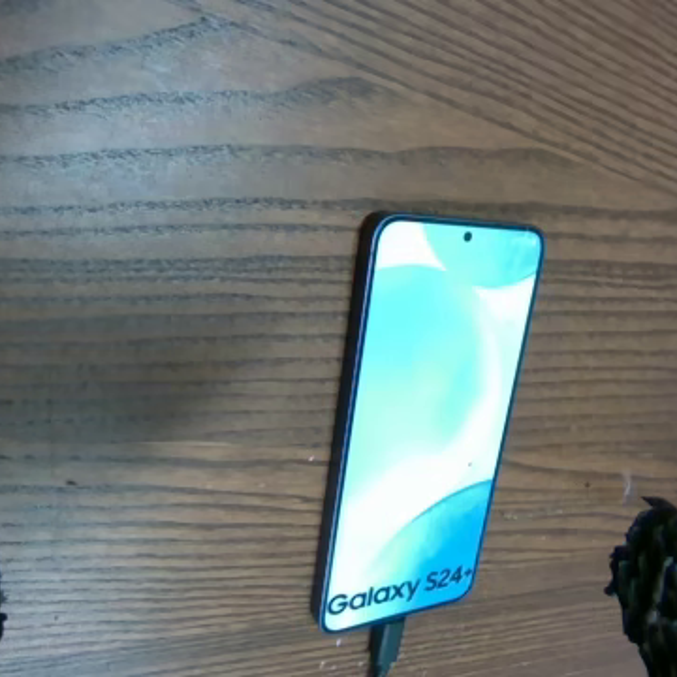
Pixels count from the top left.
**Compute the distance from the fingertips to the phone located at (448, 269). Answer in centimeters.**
Close to 13.4 cm.

